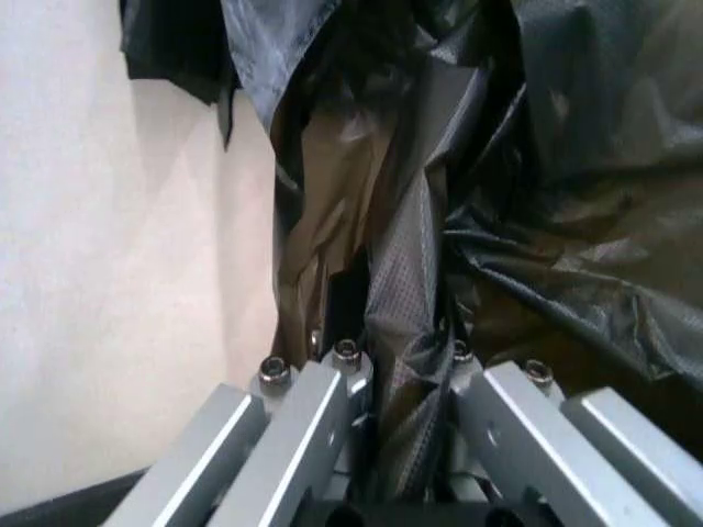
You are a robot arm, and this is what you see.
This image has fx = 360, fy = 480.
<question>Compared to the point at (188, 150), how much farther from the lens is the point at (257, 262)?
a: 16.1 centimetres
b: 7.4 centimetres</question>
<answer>b</answer>
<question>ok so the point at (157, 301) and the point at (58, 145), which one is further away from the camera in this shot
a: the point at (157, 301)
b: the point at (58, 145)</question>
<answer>a</answer>
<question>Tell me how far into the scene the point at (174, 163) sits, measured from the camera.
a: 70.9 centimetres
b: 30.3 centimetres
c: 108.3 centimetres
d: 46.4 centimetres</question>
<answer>b</answer>
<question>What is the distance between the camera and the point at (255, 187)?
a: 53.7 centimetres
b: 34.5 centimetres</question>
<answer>b</answer>
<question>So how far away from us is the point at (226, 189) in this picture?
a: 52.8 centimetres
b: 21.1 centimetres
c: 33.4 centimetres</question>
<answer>c</answer>
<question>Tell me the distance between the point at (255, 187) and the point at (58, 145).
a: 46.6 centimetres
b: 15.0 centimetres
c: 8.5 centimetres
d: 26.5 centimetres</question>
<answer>b</answer>
